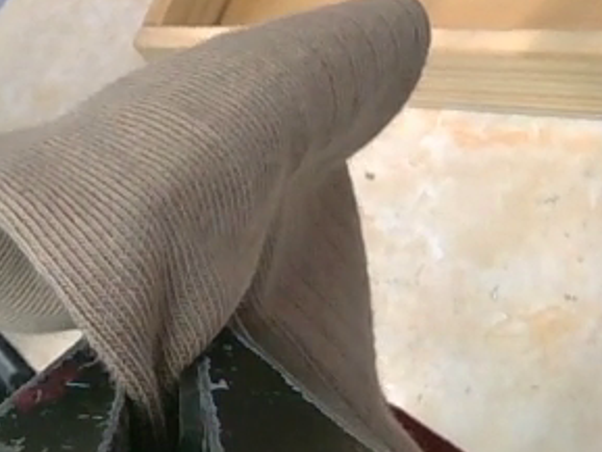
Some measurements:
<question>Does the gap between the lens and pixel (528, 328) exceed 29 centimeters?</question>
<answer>Yes</answer>
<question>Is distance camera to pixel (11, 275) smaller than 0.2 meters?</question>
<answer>Yes</answer>
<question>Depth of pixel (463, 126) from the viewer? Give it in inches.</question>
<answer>18.8 inches</answer>
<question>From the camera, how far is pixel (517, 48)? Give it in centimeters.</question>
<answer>41.8 centimeters</answer>
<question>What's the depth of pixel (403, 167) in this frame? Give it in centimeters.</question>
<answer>48.3 centimeters</answer>
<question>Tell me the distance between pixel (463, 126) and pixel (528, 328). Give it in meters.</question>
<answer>0.116 meters</answer>
